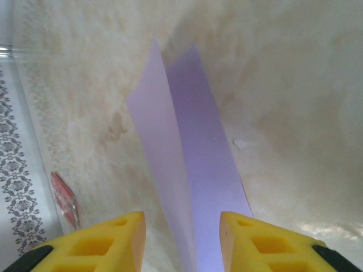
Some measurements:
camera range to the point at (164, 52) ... 168 millimeters
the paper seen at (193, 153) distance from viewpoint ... 166 millimeters
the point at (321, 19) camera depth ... 92 millimeters
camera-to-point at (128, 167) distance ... 247 millimeters
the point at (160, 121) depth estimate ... 188 millimeters
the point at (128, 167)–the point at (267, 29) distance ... 191 millimeters
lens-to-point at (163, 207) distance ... 211 millimeters
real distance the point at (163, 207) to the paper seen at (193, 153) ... 75 millimeters
